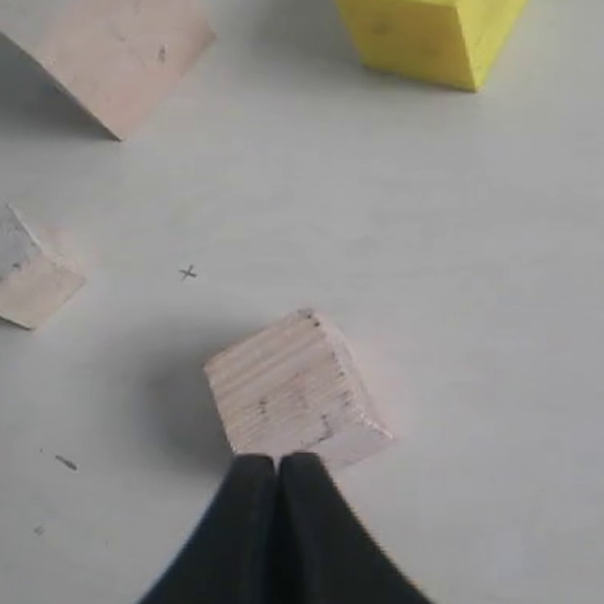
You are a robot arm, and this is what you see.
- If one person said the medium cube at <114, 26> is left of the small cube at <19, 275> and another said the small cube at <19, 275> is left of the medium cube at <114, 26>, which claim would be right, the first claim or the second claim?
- the second claim
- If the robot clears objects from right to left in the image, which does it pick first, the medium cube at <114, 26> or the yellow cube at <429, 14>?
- the yellow cube
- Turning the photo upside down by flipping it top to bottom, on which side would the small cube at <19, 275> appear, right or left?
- left
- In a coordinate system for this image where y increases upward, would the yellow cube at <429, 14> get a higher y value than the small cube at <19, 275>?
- yes
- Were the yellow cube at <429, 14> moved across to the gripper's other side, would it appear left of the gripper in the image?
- yes
